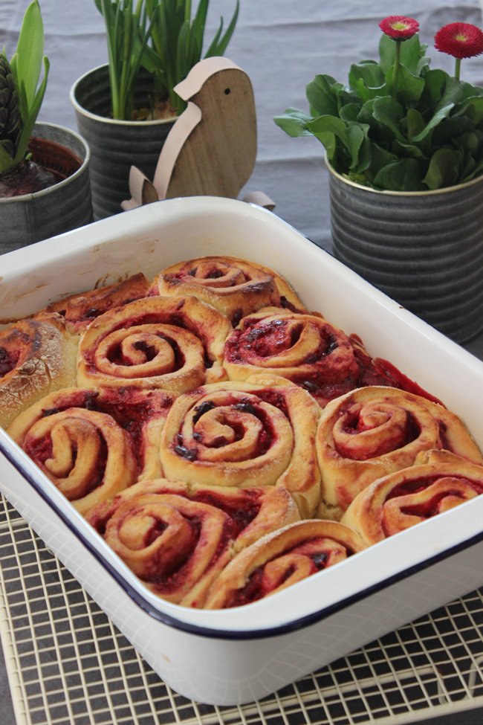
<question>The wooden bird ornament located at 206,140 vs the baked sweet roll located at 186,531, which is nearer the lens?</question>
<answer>the baked sweet roll</answer>
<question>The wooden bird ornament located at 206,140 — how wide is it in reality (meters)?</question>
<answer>0.093 m</answer>
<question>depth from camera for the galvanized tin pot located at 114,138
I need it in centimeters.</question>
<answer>102.4 cm</answer>
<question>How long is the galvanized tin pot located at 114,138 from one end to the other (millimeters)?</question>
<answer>97 mm</answer>
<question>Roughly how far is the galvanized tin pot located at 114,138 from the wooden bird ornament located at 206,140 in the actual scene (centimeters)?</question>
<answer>7.2 cm</answer>
